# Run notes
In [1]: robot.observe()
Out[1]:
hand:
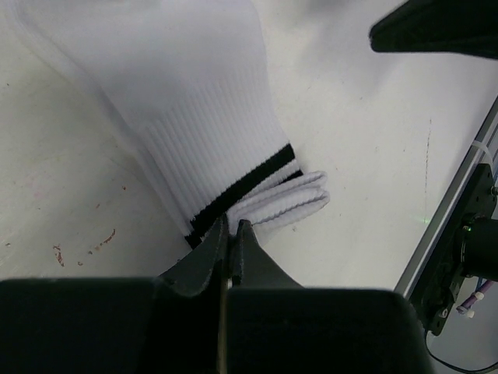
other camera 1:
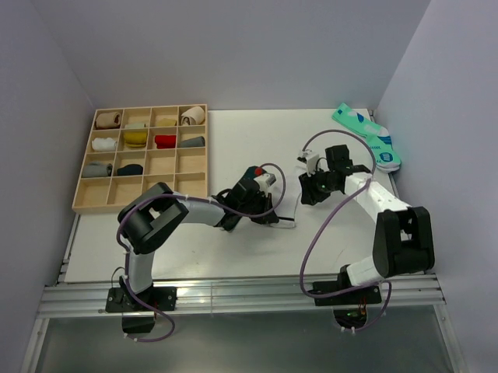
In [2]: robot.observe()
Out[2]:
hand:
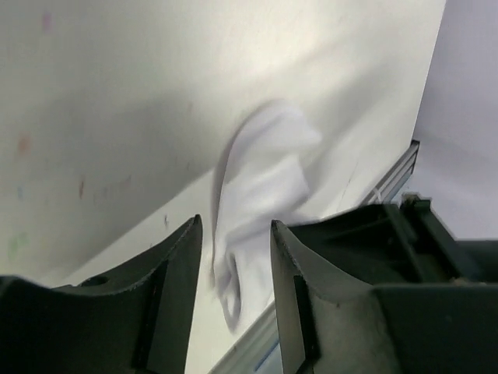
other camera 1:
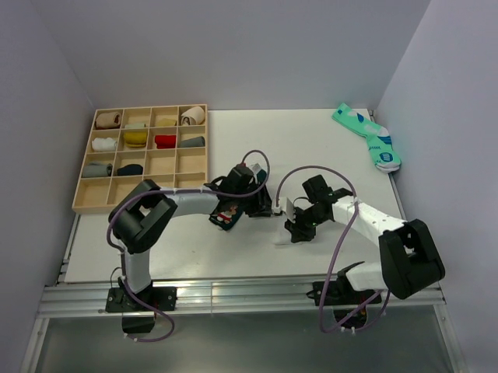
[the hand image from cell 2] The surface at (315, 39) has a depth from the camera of 8 in.
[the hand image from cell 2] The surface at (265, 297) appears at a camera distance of 8 in.
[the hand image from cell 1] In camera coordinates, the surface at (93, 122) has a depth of 5 in.
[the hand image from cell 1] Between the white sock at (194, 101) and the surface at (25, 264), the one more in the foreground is the surface at (25, 264).
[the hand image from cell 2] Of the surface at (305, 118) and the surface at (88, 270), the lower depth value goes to the surface at (88, 270).
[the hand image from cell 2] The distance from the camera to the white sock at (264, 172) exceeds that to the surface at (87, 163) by 4 in.
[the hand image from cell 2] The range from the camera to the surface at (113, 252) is 6 in.
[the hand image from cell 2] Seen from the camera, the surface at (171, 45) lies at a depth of 5 in.
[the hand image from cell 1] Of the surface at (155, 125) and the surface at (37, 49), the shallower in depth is the surface at (37, 49).
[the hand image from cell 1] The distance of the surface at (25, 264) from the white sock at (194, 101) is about 4 in.
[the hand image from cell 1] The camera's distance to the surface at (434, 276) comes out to 12 in.
